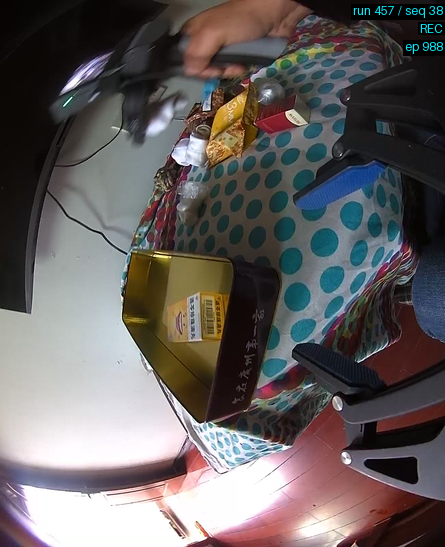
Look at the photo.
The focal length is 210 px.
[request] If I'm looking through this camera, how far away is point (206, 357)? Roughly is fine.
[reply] Roughly 25 centimetres
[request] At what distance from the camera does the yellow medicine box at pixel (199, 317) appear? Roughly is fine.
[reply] Roughly 21 centimetres
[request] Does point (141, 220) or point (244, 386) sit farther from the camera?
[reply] Point (141, 220)
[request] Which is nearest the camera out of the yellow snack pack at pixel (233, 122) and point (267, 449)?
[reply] The yellow snack pack at pixel (233, 122)
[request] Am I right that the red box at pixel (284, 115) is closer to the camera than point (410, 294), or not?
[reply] Yes
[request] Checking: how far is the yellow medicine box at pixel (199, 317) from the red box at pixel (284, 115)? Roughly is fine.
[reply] Roughly 24 centimetres
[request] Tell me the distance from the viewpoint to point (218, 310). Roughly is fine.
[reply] Roughly 22 centimetres
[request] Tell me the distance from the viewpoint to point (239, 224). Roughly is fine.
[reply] Roughly 24 centimetres
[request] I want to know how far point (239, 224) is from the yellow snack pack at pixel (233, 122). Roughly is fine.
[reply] Roughly 15 centimetres
